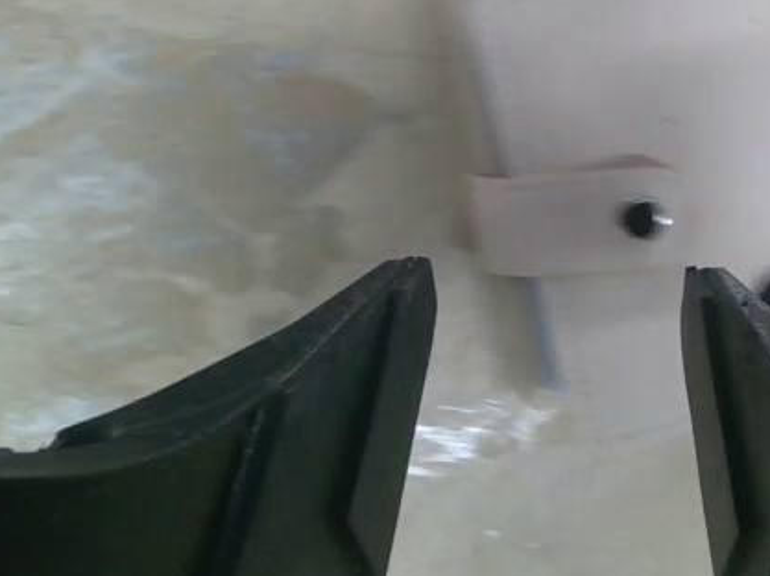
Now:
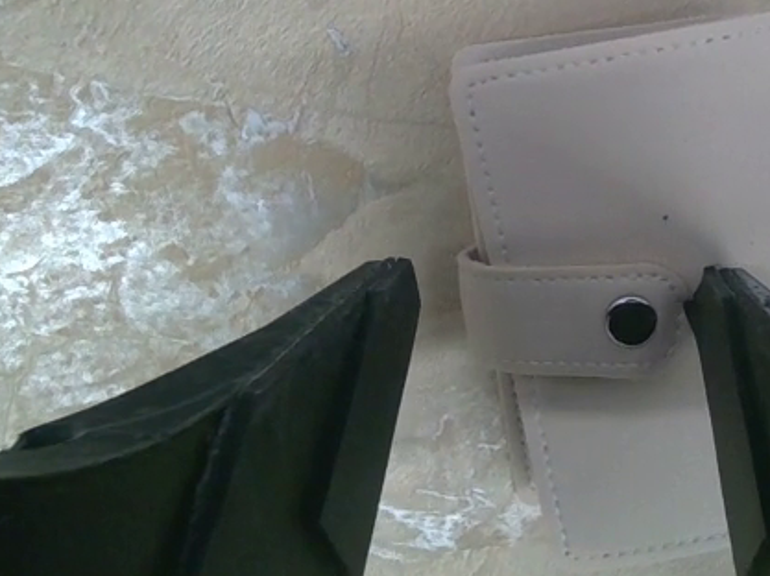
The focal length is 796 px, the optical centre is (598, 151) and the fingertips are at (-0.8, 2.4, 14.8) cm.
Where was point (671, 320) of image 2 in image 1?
[677, 213]
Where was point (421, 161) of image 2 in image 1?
[425, 94]
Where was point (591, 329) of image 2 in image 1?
[603, 228]
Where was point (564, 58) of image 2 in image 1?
out of view
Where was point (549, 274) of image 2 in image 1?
[560, 181]
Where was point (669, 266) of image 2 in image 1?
[670, 165]
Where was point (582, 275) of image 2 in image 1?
[591, 180]
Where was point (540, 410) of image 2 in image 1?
[555, 310]
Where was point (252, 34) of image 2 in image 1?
out of view
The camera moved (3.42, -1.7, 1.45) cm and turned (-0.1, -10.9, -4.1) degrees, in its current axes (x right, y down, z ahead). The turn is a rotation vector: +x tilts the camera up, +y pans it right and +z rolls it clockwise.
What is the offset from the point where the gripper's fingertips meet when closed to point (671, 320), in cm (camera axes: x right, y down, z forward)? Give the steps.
Same point in image 1: (677, 213)
Lens distortion: small
Without the rotation = (677, 213) rotated by (0.1, 10.9, 4.1) degrees = (830, 225)
Disparity in x = 830 - 671 = 159 px
Pixels from centre = 830 - 598 = 232 px
Depth = (focal length × move right - pixels from centre × move ahead) / disparity = (796 × 3.42 - 232 × 1.45) / 159 = (2722.32 - 336.4) / 159 = 2385.92 / 159 = 15.0 cm
Right of the camera = (x - centre x) × depth / focal length = (671 - 598) × 15.0 / 796 = 1.4 cm
Down from the camera = (y - centre y) × depth / focal length = (320 - 151) × 15.0 / 796 = 3.2 cm
Offset = (right, down, depth) - fingertips = (1.4, 3.2, 15.0) - (-0.8, 2.4, 14.8) = (2.2, 0.8, 0.2) cm
Would closing now pinch that exact spot? maybe
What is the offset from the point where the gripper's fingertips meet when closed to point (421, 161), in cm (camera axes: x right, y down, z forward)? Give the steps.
Same point in image 1: (425, 94)
Lens distortion: small
Without the rotation = (425, 94) rotated by (0.1, 10.9, 4.1) degrees = (583, 87)
Disparity in x = 583 - 421 = 162 px
Pixels from centre = 583 - 598 = -15 px
Depth = (focal length × move right - pixels from centre × move ahead) / disparity = (796 × 3.42 - (-15) × 1.45) / 162 = (2722.32 - (-21.75)) / 162 = 2744.07 / 162 = 16.9 cm
Right of the camera = (x - centre x) × depth / focal length = (421 - 598) × 16.9 / 796 = -3.8 cm
Down from the camera = (y - centre y) × depth / focal length = (161 - 151) × 16.9 / 796 = 0.2 cm
Offset = (right, down, depth) - fingertips = (-3.8, 0.2, 16.9) - (-0.8, 2.4, 14.8) = (-3.0, -2.2, 2.1) cm
Would closing now pinch that exact spot? no
